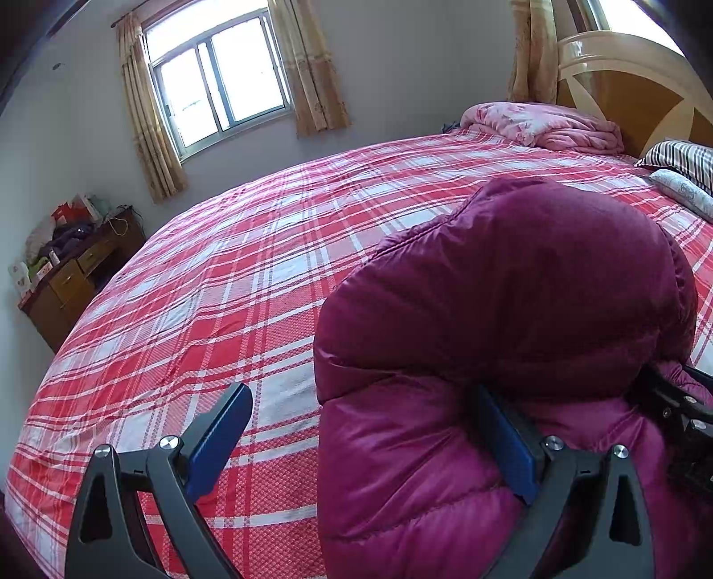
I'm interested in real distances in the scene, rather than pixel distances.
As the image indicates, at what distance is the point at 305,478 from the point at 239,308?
191 millimetres

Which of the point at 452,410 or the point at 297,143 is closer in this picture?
the point at 452,410

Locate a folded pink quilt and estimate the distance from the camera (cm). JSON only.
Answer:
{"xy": [543, 124], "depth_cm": 53.8}

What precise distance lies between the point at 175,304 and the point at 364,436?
0.338 meters

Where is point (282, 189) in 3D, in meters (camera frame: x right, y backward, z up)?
(-0.206, -0.666, 0.314)

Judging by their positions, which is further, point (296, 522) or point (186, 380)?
point (186, 380)

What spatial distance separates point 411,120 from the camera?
1581 millimetres

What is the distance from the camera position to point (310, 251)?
31.8 cm

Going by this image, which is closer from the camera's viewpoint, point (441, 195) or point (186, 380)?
point (186, 380)

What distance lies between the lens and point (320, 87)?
1.327 meters

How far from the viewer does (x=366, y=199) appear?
413 mm

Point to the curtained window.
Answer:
[219, 80]

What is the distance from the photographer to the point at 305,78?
1267 millimetres

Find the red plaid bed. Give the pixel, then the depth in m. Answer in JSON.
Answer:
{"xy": [214, 285], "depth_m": 0.315}

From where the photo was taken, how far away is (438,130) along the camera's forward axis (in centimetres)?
163.1

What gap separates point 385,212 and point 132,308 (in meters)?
0.446

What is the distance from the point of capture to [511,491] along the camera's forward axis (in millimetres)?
62

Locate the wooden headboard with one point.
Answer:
[632, 84]

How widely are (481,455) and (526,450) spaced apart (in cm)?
2.3

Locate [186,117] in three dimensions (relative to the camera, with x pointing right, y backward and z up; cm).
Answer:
(-130.6, -139.1, 142.9)

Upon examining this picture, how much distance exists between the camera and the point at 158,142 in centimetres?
130.9

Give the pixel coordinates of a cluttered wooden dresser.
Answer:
[75, 276]
